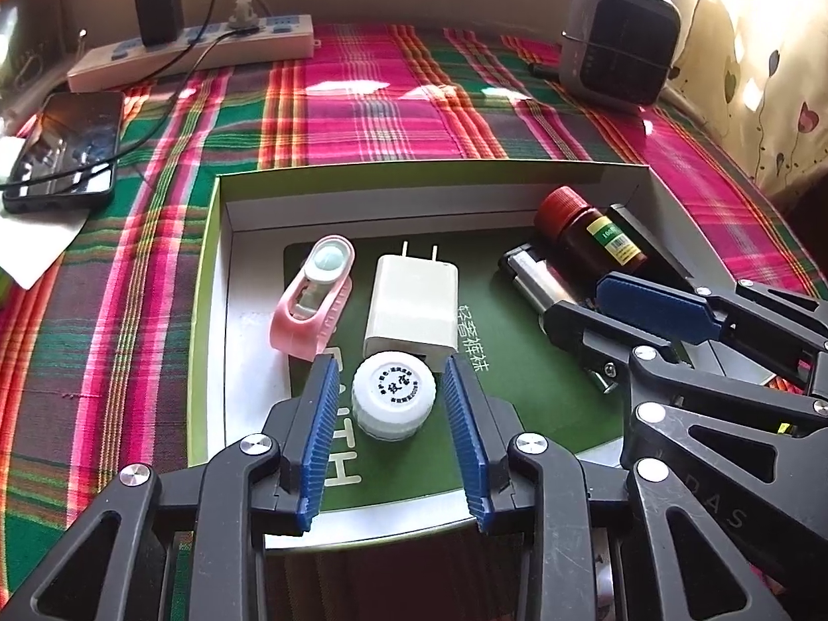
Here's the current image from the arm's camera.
> How wide is the white round bottle, for grasping purposes?
26 millimetres.
> Which is at a greater distance from the camera, the white charger or the white round bottle?
The white charger.
